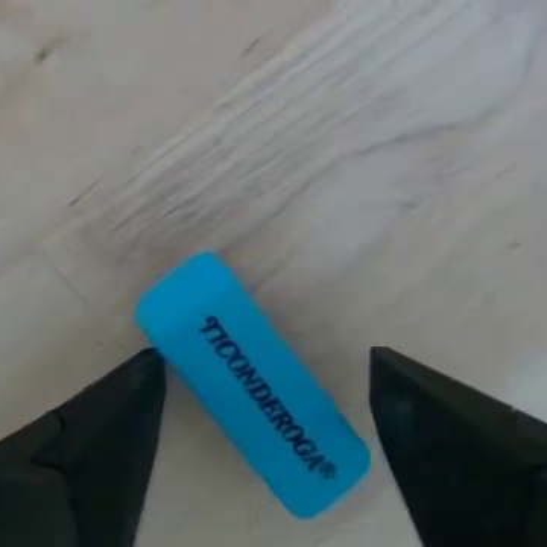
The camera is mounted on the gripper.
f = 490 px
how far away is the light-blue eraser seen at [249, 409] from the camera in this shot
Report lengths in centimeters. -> About 8.7 cm.
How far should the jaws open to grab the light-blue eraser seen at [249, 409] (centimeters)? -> I'd put it at 1.8 cm.
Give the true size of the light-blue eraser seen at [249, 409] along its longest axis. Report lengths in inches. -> It's 2.1 in long.
